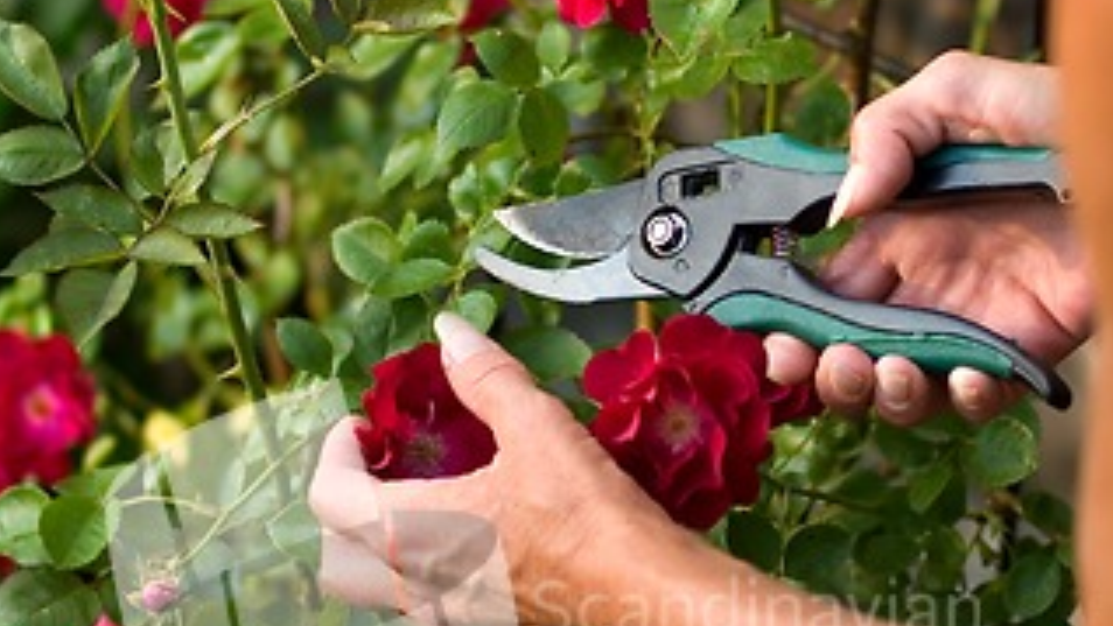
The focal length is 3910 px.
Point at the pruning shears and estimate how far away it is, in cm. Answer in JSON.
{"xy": [754, 246], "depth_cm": 135.7}
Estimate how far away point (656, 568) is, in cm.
117.9
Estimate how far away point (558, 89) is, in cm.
144.2
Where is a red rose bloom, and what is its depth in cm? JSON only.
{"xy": [684, 414], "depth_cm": 130.3}
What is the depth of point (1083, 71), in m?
0.972
